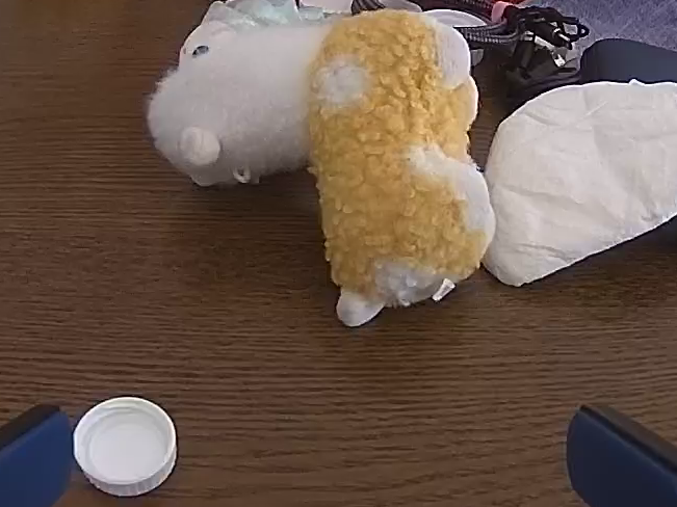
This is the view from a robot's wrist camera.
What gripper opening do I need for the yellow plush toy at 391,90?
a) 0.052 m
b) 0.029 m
a)
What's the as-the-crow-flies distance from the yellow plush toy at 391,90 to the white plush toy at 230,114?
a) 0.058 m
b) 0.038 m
a)
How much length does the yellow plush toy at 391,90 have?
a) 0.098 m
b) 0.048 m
a)
